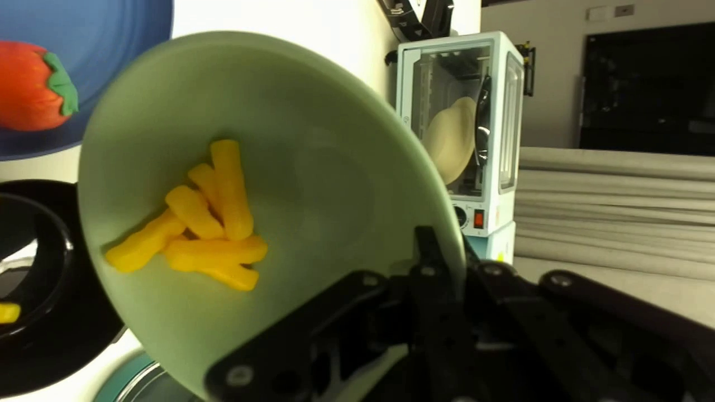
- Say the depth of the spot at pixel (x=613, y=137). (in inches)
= 127.3
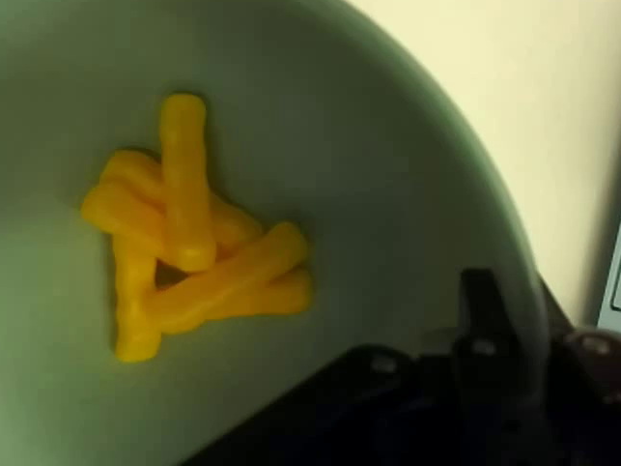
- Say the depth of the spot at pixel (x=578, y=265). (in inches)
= 24.8
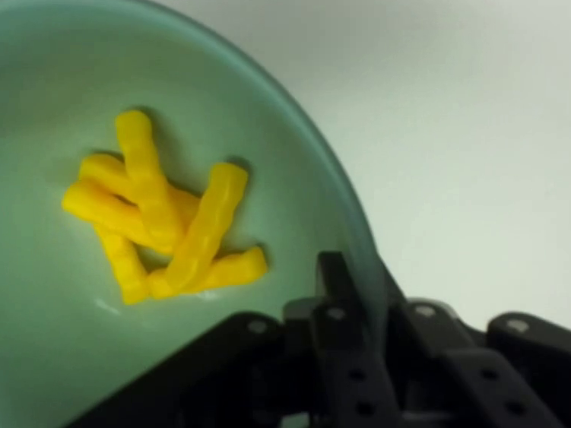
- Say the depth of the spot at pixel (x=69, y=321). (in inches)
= 8.7
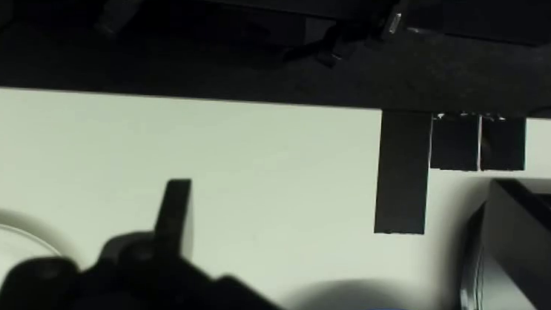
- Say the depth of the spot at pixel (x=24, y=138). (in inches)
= 15.4
